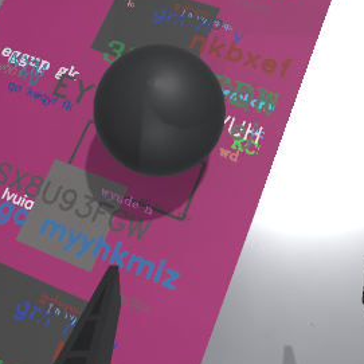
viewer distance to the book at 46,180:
22.0cm
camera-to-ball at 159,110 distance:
16.5cm
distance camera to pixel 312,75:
23.5cm
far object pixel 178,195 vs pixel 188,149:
pixel 178,195
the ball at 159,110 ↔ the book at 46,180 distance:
8.3cm
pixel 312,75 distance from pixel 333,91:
1.4cm
